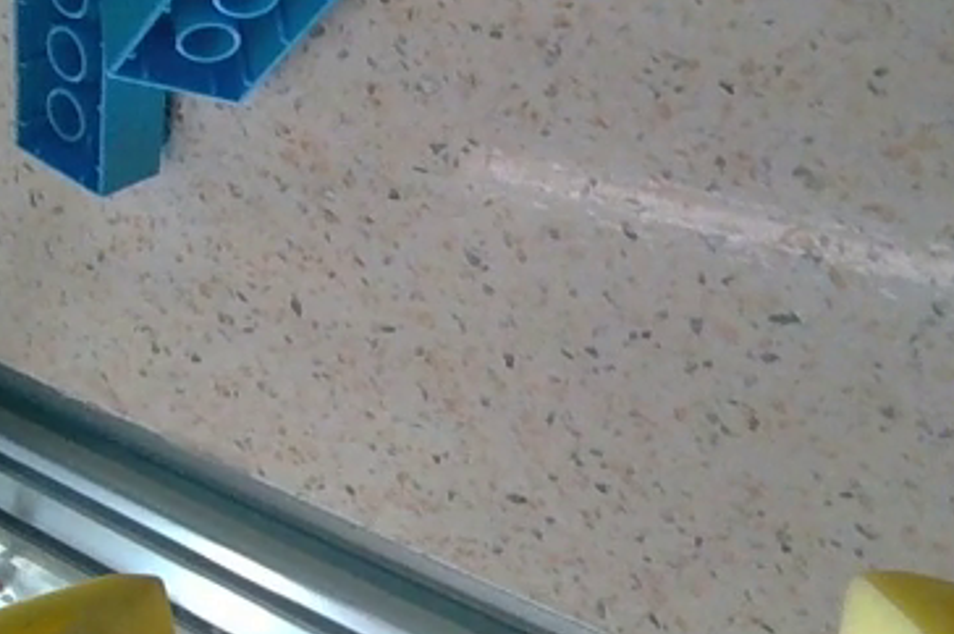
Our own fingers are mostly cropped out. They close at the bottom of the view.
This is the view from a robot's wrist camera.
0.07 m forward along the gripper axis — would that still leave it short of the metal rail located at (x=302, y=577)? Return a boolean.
true
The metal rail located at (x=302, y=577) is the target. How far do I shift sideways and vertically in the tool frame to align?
Move the gripper 0.058 m to the left and 0.152 m down.
